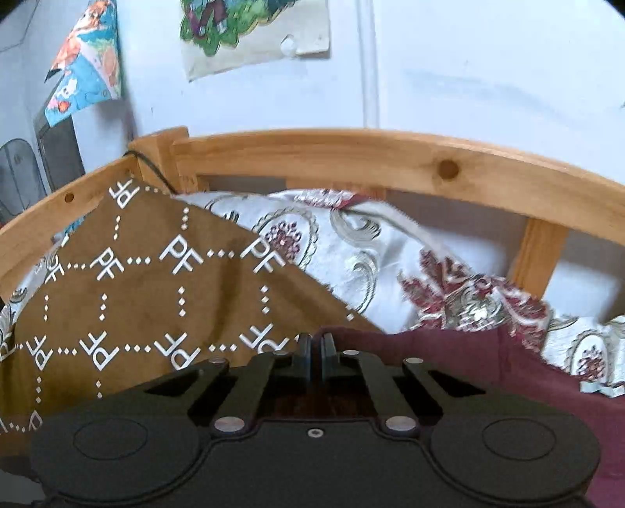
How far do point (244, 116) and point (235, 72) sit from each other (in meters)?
0.070

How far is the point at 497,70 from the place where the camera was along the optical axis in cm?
19.8

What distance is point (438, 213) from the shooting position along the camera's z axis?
0.277m

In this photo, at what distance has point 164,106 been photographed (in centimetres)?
42.6

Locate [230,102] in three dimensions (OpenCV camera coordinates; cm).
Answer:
(-12.7, -24.7, 36.4)

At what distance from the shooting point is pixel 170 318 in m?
0.211

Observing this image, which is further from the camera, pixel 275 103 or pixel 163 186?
pixel 163 186

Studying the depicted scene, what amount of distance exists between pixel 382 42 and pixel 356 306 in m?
0.279

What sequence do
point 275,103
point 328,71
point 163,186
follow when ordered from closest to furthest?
point 328,71 → point 275,103 → point 163,186

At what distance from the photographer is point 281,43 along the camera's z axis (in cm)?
28.1

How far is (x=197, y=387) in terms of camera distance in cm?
7.0

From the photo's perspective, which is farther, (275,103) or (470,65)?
(275,103)

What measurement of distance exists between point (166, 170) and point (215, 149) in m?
0.102

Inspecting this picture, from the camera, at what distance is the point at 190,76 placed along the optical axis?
0.364 meters

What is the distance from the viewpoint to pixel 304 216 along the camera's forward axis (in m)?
0.277

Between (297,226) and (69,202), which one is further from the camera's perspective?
(69,202)

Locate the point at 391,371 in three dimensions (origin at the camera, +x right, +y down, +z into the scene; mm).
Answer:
(24, 32, 88)

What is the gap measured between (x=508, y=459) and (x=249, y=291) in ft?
0.723

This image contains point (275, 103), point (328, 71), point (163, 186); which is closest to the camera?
point (328, 71)

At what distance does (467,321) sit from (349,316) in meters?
0.111

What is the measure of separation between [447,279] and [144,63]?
2.062 feet

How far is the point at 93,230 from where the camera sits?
0.709ft

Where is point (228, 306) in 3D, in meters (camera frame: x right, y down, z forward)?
(-0.072, 0.030, 0.229)
